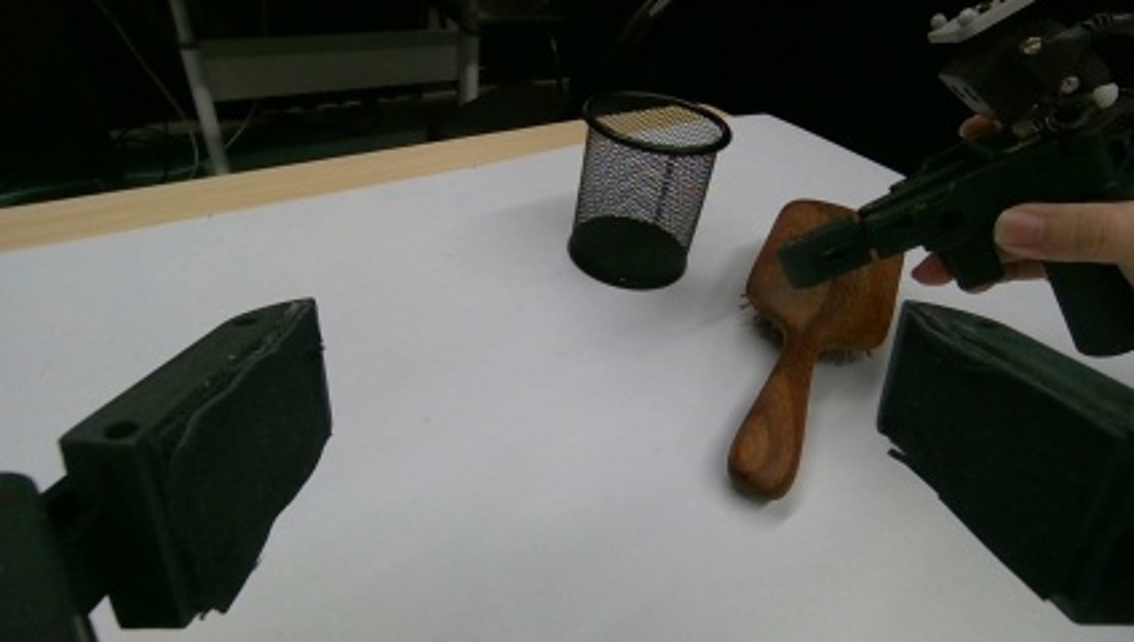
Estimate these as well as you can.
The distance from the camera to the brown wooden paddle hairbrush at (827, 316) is 316 mm.
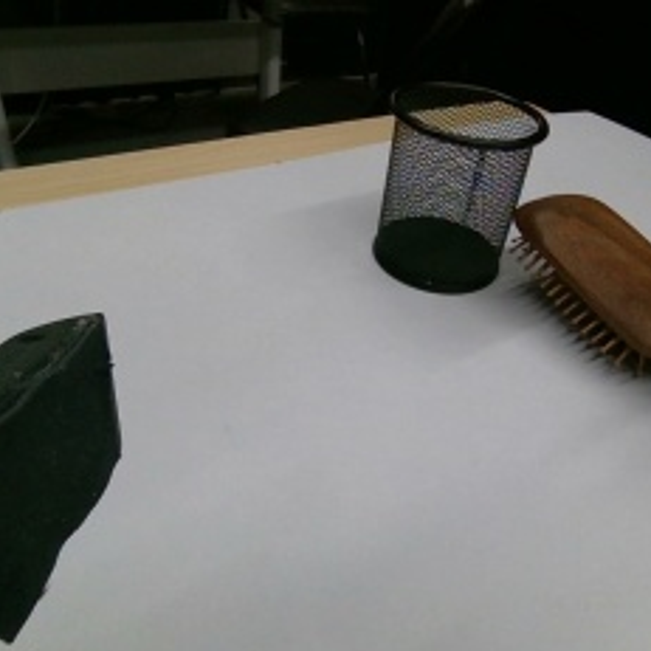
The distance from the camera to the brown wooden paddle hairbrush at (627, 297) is 325 mm.
